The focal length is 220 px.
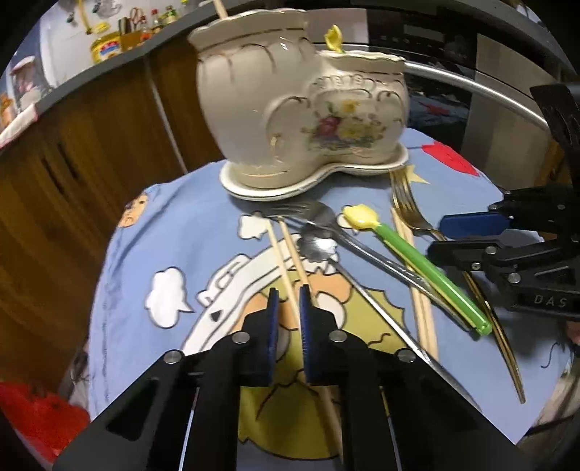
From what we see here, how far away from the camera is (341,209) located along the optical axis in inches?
7.03

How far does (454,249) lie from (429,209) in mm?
66

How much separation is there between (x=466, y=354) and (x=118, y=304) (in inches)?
9.61

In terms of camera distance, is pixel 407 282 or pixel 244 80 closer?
pixel 244 80

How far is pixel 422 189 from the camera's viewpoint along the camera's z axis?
18.4cm

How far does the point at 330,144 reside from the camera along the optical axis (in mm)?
160

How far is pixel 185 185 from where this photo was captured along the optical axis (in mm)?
213

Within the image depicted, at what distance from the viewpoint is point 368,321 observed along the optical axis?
11.6cm

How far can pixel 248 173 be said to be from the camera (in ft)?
0.545

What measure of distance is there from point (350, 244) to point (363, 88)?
0.113 metres

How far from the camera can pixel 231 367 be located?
6.1 cm

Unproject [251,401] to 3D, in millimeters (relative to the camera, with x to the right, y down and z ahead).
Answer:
(-20, 83, 91)

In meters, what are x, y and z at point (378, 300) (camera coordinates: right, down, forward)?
(0.053, 0.037, 0.124)

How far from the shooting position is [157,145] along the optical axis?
25.21 inches

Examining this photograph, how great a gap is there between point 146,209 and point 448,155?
0.367 m

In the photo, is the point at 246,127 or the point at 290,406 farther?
the point at 246,127

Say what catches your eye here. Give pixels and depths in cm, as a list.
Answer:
- ceramic holder (290, 109): 11.9 cm
- blue cartoon cloth (120, 275): 14.8 cm
- spoon (319, 246): 15.6 cm
